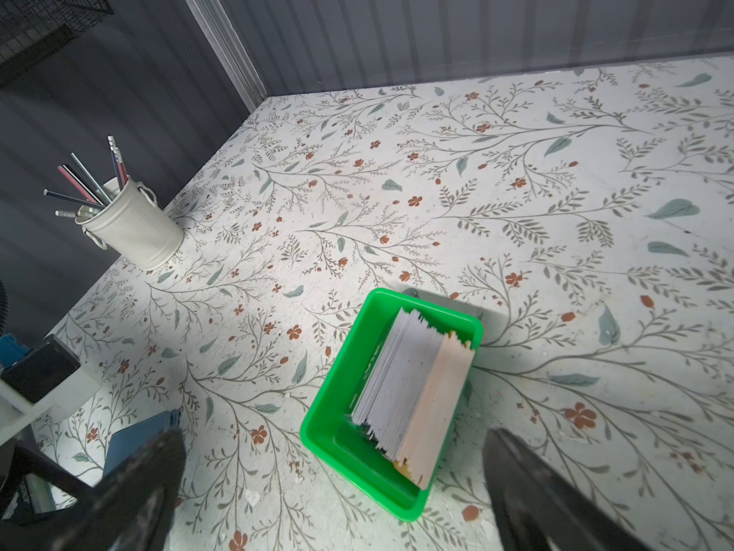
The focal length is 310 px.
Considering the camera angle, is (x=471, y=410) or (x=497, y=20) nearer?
(x=471, y=410)

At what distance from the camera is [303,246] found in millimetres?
394

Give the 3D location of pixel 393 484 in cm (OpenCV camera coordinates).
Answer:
(1.6, 13.0, 21.1)

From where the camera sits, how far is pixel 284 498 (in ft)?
0.80

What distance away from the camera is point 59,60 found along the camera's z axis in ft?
1.49

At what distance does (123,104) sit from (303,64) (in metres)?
0.37

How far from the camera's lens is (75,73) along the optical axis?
47.4 centimetres

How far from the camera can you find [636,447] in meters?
0.21

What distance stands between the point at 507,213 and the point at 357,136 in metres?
0.28

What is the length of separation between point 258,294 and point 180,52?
0.58 metres

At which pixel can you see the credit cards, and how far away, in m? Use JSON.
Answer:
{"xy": [414, 390], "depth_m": 0.213}

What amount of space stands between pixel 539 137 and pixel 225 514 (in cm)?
47.1

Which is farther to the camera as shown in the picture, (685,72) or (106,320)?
(106,320)

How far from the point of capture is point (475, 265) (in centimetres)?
30.6

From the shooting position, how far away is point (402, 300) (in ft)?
0.86

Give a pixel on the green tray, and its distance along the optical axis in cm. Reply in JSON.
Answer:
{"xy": [334, 368], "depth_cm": 24.7}

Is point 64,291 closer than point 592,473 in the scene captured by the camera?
No

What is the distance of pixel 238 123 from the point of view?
75.5 centimetres

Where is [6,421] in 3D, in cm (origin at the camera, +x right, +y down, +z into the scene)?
(-21.6, 8.2, 16.3)
